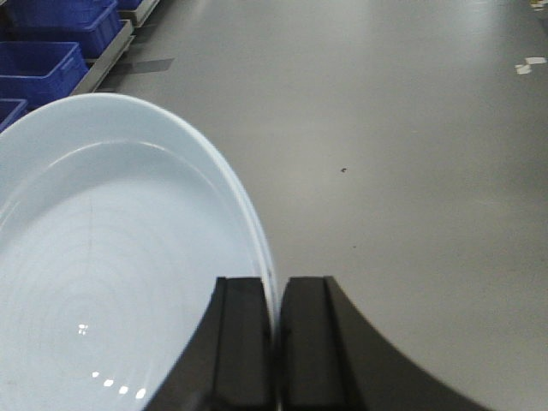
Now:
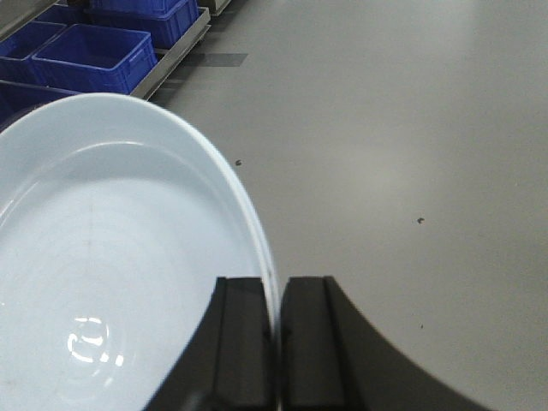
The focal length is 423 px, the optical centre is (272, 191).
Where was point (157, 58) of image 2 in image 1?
[87, 66]
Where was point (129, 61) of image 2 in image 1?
[61, 69]
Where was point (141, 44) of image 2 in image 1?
[71, 52]
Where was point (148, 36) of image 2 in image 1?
[76, 46]
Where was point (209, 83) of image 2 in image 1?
[141, 88]
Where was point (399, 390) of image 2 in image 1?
on the gripper
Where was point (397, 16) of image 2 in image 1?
[305, 12]
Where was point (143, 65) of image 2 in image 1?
[74, 73]
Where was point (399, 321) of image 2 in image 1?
[350, 244]
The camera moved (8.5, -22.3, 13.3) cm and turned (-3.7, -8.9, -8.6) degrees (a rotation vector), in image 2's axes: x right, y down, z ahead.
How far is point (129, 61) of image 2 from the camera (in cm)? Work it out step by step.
In image 1: (61, 69)
Lens distortion: small
With the camera's turn undone = (61, 69) rotated by (3.7, 8.9, 8.6) degrees = (155, 22)
Parallax in y = 22 - 61 = -39 px
Pixels from centre = 22 - 191 = -169 px
Depth = (focal length * move down - pixels from centre * move ahead) / parallax = (423 * (-22.3) - (-169) * 13.3) / (-39) = (-9432.9 - (-2247.7)) / (-39) = -7185.2 / (-39) = 184.2 cm
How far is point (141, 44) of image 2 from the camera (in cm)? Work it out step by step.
In image 1: (71, 52)
Lens distortion: small
With the camera's turn undone = (71, 52) rotated by (3.7, 8.9, 8.6) degrees = (166, 7)
Parallax in y = 7 - 44 = -37 px
Pixels from centre = 7 - 191 = -184 px
Depth = (focal length * move down - pixels from centre * move ahead) / parallax = (423 * (-22.3) - (-184) * 13.3) / (-37) = (-9432.9 - (-2447.2)) / (-37) = -6985.7 / (-37) = 188.8 cm
